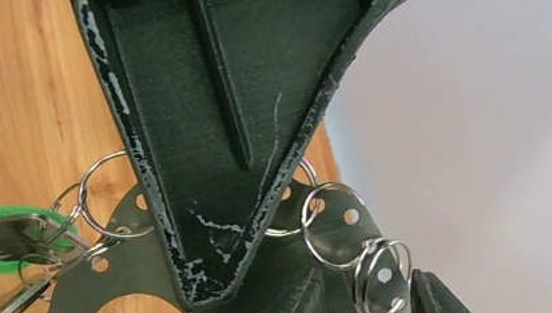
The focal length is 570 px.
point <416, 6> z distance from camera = 87.8 cm
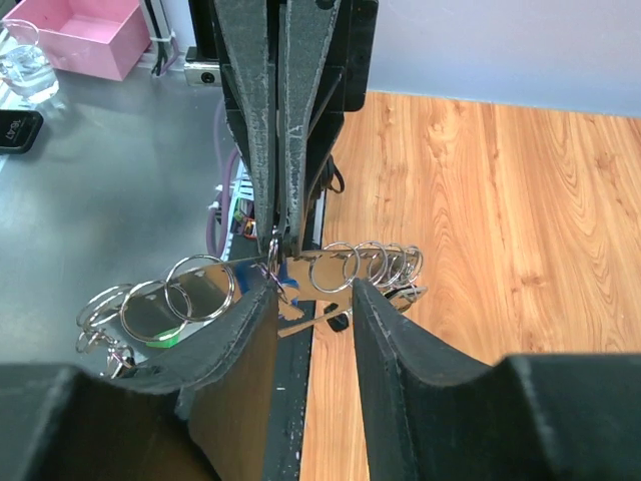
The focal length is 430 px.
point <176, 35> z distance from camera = 71.5 cm
